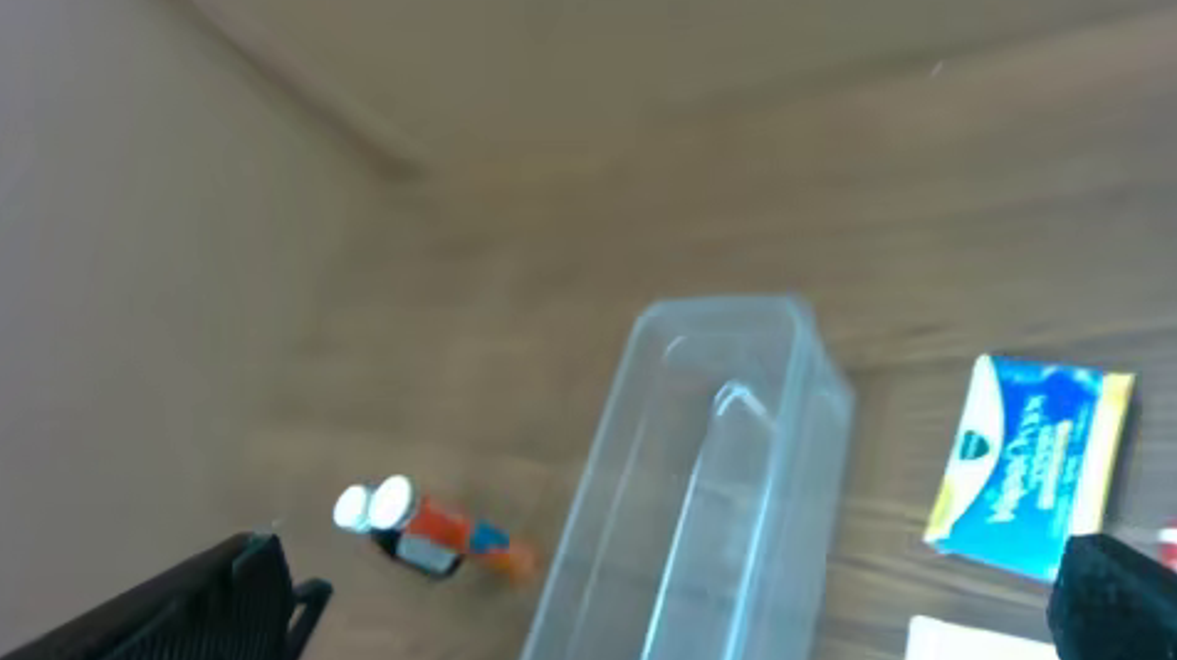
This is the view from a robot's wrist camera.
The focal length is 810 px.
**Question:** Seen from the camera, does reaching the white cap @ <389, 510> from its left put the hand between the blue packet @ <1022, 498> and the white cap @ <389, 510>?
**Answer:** no

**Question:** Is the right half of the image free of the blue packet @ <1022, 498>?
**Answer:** no

